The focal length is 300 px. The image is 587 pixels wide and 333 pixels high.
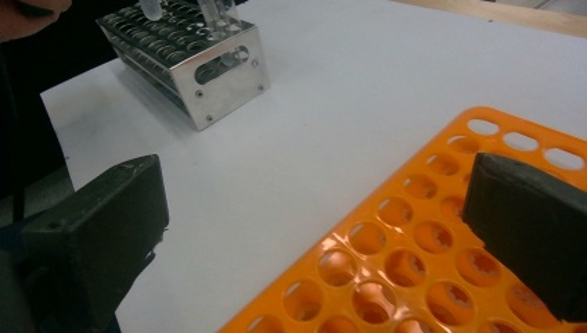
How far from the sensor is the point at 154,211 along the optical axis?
8.1 centimetres

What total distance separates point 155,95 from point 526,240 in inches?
16.04

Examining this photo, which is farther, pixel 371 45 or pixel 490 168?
pixel 371 45

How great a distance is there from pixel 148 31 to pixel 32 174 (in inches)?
46.87

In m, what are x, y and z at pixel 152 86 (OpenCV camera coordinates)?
(-0.188, -0.107, 0.402)

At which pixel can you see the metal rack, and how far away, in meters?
[201, 58], 0.282 meters

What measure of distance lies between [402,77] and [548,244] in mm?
293

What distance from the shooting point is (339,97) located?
0.319 meters

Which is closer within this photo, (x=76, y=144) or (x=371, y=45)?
(x=76, y=144)

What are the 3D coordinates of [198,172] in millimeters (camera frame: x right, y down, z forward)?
(-87, 6, 278)

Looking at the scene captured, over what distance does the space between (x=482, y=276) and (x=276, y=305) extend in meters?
0.094

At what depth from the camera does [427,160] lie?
0.594 feet

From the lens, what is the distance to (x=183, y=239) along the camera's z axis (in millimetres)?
231

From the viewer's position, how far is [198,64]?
282 millimetres

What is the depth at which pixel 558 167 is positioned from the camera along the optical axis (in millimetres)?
176

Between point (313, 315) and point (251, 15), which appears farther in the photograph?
point (251, 15)

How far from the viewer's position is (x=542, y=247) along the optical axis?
0.065m

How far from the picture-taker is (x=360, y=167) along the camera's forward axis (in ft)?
0.822
